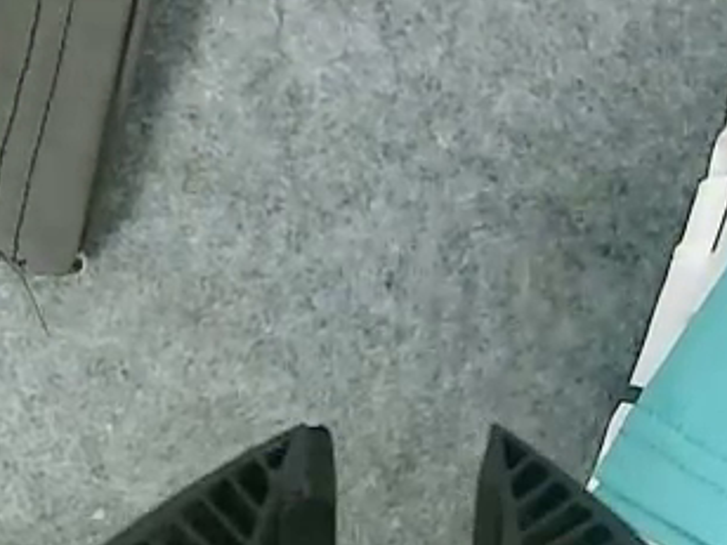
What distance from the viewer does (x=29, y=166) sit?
0.247m

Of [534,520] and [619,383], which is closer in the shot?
[534,520]

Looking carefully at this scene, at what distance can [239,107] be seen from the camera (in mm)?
254

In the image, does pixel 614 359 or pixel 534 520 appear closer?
pixel 534 520

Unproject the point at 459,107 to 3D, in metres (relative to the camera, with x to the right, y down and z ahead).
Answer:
(0.023, -0.040, 0.262)

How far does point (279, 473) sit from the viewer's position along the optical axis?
124 mm

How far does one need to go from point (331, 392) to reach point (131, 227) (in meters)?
0.061

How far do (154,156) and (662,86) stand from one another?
127 mm

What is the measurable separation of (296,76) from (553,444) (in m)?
0.110

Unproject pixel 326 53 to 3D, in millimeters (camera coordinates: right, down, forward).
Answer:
(-9, -53, 257)

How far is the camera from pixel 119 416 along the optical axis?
25.0cm

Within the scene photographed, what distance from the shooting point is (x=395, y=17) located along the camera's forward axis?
26.0cm

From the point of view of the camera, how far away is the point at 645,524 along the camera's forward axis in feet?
0.753

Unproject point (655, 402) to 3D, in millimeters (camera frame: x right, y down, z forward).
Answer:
(62, 28, 228)

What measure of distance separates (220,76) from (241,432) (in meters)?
0.085

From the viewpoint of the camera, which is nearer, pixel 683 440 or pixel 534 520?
pixel 534 520

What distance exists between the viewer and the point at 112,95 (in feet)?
0.820

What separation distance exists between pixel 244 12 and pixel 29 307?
0.085m

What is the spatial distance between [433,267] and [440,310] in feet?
0.035

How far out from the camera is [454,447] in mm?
261

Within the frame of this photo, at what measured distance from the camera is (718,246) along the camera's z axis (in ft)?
0.832
